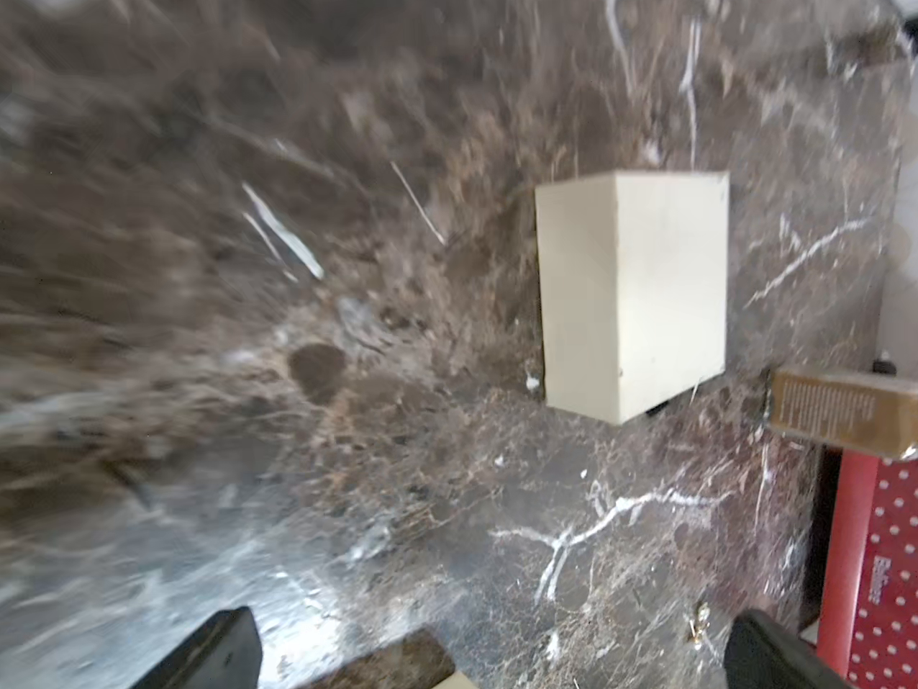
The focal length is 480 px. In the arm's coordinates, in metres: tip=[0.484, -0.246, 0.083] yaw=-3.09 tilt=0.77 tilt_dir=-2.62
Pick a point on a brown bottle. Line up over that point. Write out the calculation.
Brown bottle: pixel (880, 415)
Where the gripper would land: (341, 514)
Offset right in the picture ≈ 0.316 m
Offset up in the picture ≈ -0.011 m, ignoring height (the point only appears above the landing spot because of the viewpoint)
Picture right, in the arm's axes = (cos(yaw), sin(yaw)) = (cos(-3.09), sin(-3.09)) = (-0.999, -0.052)
Picture up, in the arm's axes = (-sin(yaw), cos(yaw)) = (0.052, -0.999)
Move = offset right * picture right + offset up * picture up = 0.316 * (-0.999, -0.052) + (-0.011) * (0.052, -0.999) = (-0.316, -0.005) m
New position = tip + move = (0.484, -0.246) + (-0.316, -0.005) = (0.168, -0.251) m
Length of the move = sqrt((-0.316)^2 + (-0.005)^2) = 0.316 m
Lined up to begin with (within 0.02 m)? 0.316 >= 0.02, so no
